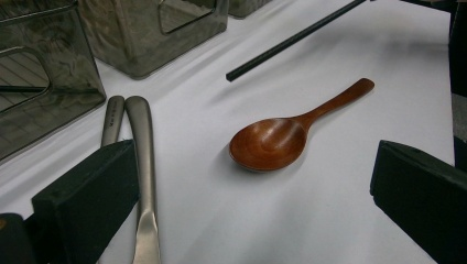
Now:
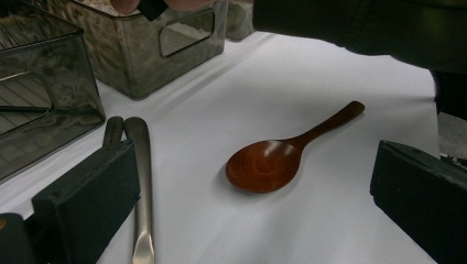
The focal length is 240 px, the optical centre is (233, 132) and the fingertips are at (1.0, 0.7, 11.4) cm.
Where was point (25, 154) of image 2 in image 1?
[26, 134]
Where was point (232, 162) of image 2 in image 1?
[236, 140]
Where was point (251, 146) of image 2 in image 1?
[256, 124]
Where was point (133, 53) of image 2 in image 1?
[133, 30]
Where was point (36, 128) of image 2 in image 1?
[35, 107]
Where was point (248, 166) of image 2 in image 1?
[252, 144]
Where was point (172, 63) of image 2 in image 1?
[173, 40]
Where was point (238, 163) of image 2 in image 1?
[242, 141]
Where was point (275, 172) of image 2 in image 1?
[280, 150]
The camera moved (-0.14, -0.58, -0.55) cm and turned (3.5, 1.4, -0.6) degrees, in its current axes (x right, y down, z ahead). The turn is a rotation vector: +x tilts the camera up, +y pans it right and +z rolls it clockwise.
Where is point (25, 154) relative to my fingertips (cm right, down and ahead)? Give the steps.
Match in image 1: (26, 134)
Lens distortion: small
Corrected for the turn = (26, 134) rotated by (-3.5, -1.4, 0.6) degrees = (15, 147)
Parallax in x = 15 - 25 = -10 px
Pixels from centre = 15 - 233 = -218 px
Depth = (focal length × move right - pixels from centre × move ahead) / parallax = (240 × (-0.14) - (-218) × (-0.55)) / (-10) = (-33.6 - 119.9) / (-10) = -153.5 / (-10) = 15.3 cm
Right of the camera ≈ -13.4 cm
Down from the camera ≈ 1.5 cm
Offset = (right, down, depth) - fingertips = (-13.4, 1.5, 15.3) - (1.0, 0.7, 11.4) = (-14.4, 0.8, 3.9) cm
Between the fingers? no
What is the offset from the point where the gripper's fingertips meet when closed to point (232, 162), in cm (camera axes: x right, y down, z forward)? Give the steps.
Match in image 1: (236, 140)
Lens distortion: small
Corrected for the turn = (236, 140) rotated by (-3.5, -1.4, 0.6) degrees = (230, 155)
Parallax in y = 155 - 162 = -7 px, too small to triangulate
Depth by eye ≈ 17.2 cm
Right of the camera = (x - centre x) × depth / focal length = (232 - 233) × 17.2 / 240 = -0.1 cm
Down from the camera = (y - centre y) × depth / focal length = (162 - 132) × 17.2 / 240 = 2.1 cm
Offset = (right, down, depth) - fingertips = (-0.1, 2.1, 17.2) - (1.0, 0.7, 11.4) = (-1.1, 1.4, 5.8) cm
Between the fingers? no
